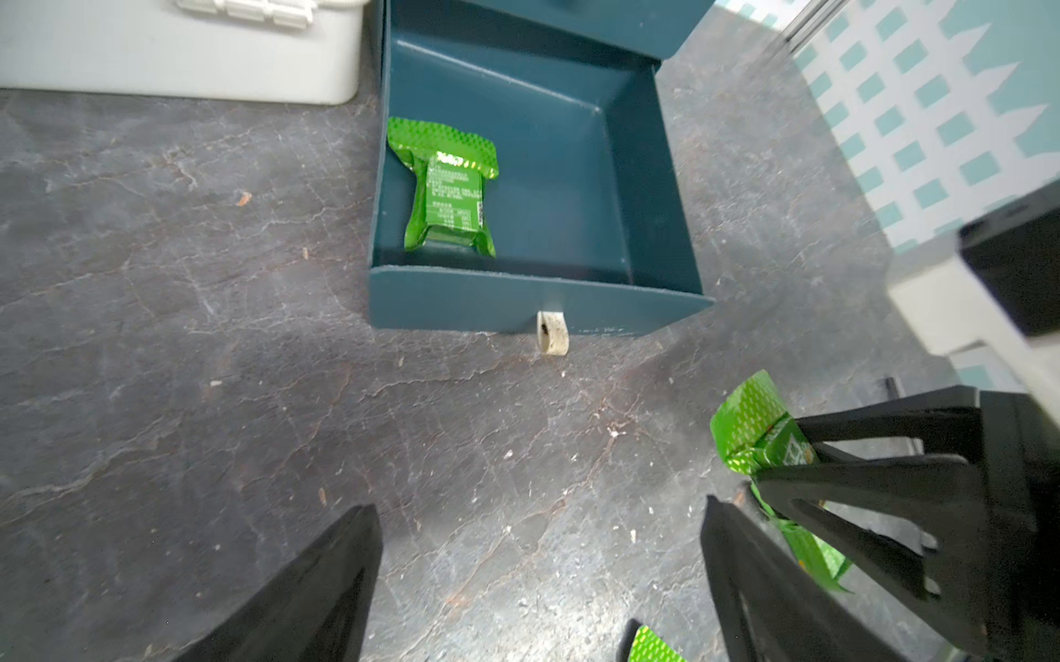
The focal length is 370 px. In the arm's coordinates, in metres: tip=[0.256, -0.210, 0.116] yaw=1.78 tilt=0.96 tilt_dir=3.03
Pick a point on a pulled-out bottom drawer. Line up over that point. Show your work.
Pulled-out bottom drawer: pixel (641, 188)
Spot straight below the gripper: (448, 515)
Offset right in the picture ≈ 0.120 m
Offset up in the picture ≈ 0.209 m
Picture right, in the arm's axes = (cos(yaw), sin(yaw)) = (cos(1.78), sin(1.78)) = (-0.208, 0.978)
Picture up, in the arm's axes = (-sin(yaw), cos(yaw)) = (-0.978, -0.208)
Move = offset right * picture right + offset up * picture up = 0.120 * (-0.208, 0.978) + 0.209 * (-0.978, -0.208) = (-0.229, 0.074) m
Target = tip + move = (0.256, -0.210) + (-0.229, 0.074) = (0.027, -0.136) m
Distance to move = sqrt((-0.229)^2 + 0.074^2) = 0.241 m
Lined up to begin with (within 0.02 m)? 0.241 >= 0.02, so no
